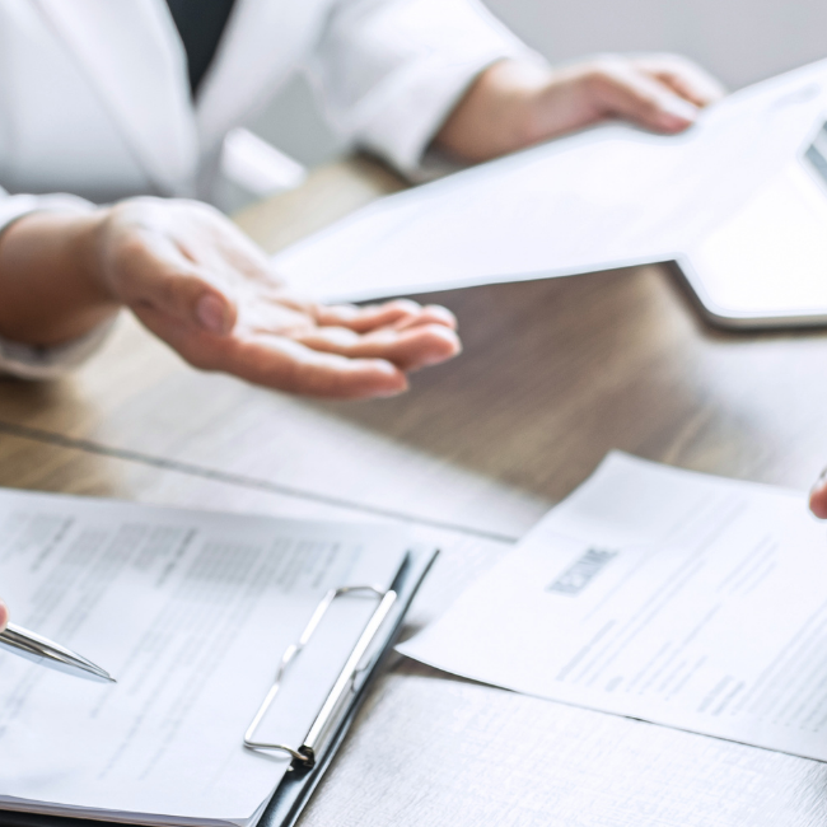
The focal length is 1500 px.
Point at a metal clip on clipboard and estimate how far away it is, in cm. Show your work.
Position in the image: (340, 685)
Endpoints: (285, 752), (378, 589)
Size in the image = sqrt((378 - 285)^2 + (752 - 589)^2) = 188 px
True size: about 6.4 cm
Distance = focal length * true size / size in the image = 1500 * 6.4 / 188 = 51.1 cm
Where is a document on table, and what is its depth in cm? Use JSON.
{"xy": [789, 626], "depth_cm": 56.1}
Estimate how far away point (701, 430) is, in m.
0.70
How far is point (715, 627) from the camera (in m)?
0.56
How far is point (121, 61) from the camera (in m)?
0.96
